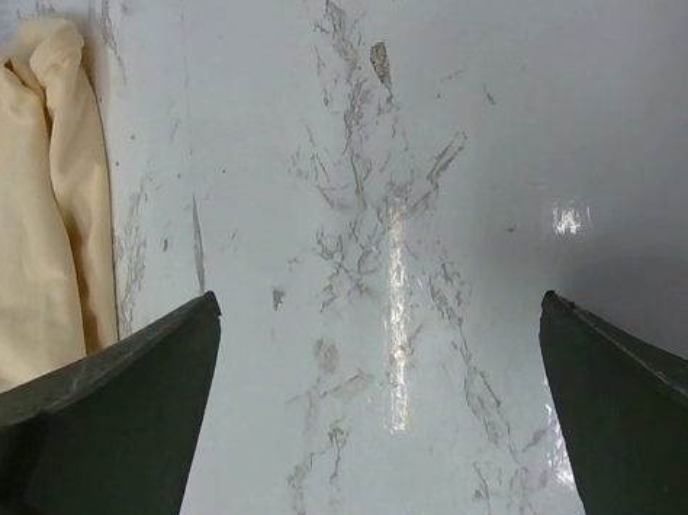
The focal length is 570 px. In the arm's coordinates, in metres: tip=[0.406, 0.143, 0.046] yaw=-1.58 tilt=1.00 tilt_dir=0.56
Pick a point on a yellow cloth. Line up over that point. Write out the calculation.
Yellow cloth: pixel (19, 274)
Going straight down, the gripper lands at: (447, 293)
Offset right in the picture ~ -0.244 m
Offset up in the picture ~ -0.012 m (measured in the arm's xy plane; from this camera angle, the point appears above the landing spot)
Picture right, in the arm's axes = (cos(yaw), sin(yaw)) = (cos(-1.58), sin(-1.58)) = (-0.009, -1.000)
Picture up, in the arm's axes = (-sin(yaw), cos(yaw)) = (1.000, -0.009)
Move = offset right * picture right + offset up * picture up = -0.244 * (-0.009, -1.000) + (-0.012) * (1.000, -0.009) = (-0.010, 0.244) m
Target = tip + move = (0.406, 0.143) + (-0.010, 0.244) = (0.396, 0.387) m
Distance to move = sqrt((-0.010)**2 + 0.244**2) = 0.244 m
Lined up before the move (within 0.02 m)? 0.244 >= 0.02, so no
